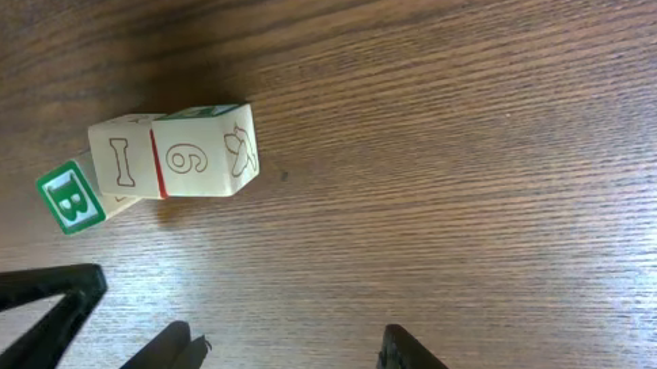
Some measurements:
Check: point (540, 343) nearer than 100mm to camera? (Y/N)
N
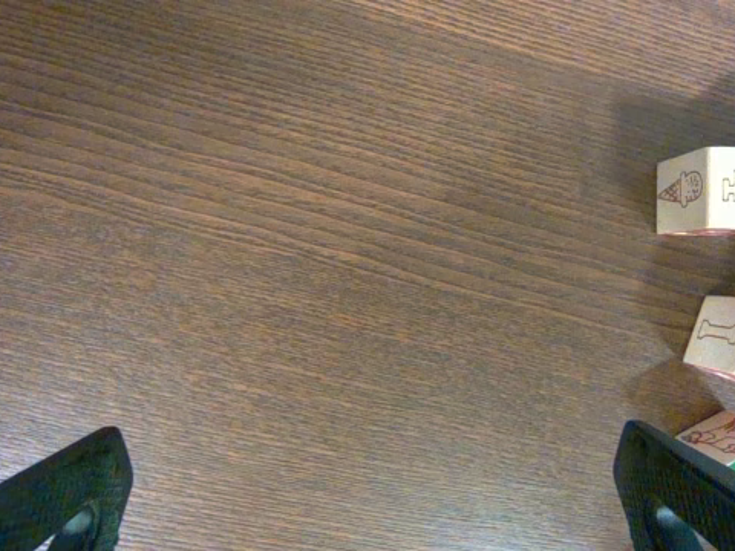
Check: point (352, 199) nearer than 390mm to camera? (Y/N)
Y
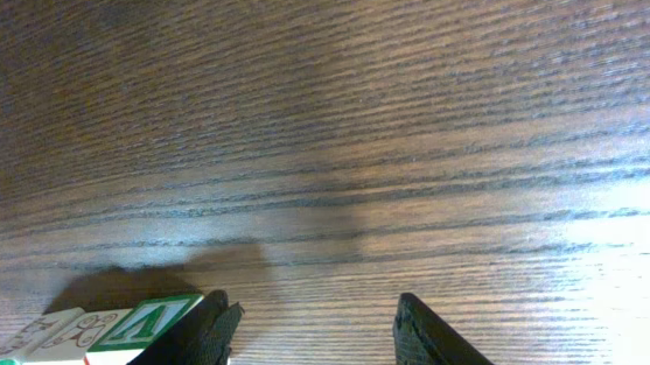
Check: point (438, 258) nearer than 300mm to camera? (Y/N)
Y
